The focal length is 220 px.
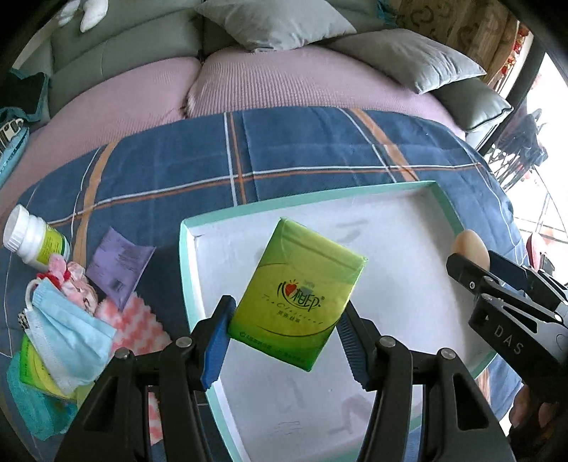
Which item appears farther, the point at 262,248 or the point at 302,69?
the point at 302,69

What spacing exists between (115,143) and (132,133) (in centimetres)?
5.3

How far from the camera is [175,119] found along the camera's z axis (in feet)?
1.080

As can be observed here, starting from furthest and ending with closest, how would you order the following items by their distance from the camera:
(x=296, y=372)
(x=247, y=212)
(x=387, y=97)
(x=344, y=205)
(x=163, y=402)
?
(x=387, y=97) → (x=344, y=205) → (x=247, y=212) → (x=296, y=372) → (x=163, y=402)

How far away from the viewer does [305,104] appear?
33.2 cm

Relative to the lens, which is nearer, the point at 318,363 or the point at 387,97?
the point at 318,363

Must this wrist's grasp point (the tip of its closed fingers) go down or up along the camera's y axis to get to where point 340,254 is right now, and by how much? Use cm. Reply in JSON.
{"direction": "up", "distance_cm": 3.0}

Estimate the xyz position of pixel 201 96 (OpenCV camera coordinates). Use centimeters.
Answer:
(-16.2, -29.7, 34.3)

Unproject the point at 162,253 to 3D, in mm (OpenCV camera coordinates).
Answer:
(-114, 8, 185)

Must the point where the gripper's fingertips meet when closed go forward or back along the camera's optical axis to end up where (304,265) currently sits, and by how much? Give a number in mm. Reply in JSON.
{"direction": "back", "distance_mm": 35}

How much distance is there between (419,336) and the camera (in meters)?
0.167

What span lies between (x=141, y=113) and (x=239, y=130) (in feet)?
0.840

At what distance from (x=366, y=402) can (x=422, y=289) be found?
0.123 metres

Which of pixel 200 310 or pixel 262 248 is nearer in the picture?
pixel 200 310

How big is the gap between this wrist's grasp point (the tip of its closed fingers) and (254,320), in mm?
39

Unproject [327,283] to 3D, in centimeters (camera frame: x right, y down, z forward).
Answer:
(2.0, 1.7, 9.4)

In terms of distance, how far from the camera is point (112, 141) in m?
0.257

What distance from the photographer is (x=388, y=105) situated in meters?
0.367

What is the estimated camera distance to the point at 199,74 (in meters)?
0.479

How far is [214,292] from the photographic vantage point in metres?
0.174

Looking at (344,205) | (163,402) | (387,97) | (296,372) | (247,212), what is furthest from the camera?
(387,97)

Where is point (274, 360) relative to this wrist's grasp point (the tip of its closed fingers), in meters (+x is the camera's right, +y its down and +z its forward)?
(-0.006, 0.057, 0.025)

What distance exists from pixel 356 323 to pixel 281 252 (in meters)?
0.046

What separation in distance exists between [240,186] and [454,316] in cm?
27.6

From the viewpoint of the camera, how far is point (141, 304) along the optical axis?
16.0cm

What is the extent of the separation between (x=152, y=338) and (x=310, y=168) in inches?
9.26

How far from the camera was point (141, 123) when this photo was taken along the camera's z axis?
301 millimetres
